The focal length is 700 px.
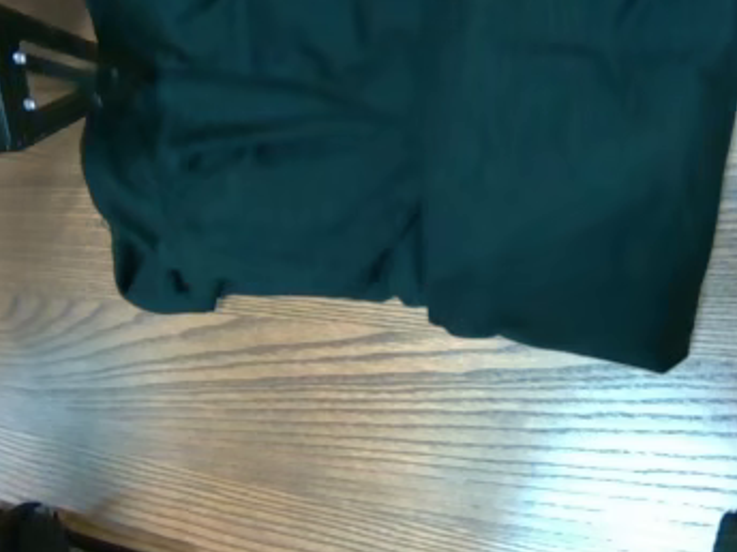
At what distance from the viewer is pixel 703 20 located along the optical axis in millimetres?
276

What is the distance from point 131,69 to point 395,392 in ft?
0.78

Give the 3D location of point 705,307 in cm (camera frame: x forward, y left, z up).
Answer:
(31.2, -15.4, -1.4)

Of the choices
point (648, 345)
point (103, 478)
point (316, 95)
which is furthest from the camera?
point (103, 478)

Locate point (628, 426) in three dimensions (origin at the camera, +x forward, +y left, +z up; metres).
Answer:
(0.341, -0.130, -0.075)

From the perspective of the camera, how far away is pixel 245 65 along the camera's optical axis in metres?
0.37

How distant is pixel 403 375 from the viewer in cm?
39.6

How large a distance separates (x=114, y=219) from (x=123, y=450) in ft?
0.61

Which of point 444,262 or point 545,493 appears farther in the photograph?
point 545,493

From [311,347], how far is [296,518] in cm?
12.6

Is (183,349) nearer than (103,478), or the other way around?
(183,349)

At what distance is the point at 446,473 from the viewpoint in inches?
15.66

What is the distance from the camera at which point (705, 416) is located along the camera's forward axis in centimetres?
32.3

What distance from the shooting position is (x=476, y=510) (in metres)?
0.39

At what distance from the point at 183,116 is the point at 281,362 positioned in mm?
158

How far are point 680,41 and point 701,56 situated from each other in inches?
0.42

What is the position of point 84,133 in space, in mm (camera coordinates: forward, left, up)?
(445, 179, 90)

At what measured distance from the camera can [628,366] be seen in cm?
33.5

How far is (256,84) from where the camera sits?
372mm

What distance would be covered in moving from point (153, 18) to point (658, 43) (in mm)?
259

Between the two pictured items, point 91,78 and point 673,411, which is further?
point 91,78

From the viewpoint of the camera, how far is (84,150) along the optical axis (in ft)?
1.47

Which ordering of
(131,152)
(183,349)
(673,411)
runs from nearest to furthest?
(673,411)
(131,152)
(183,349)
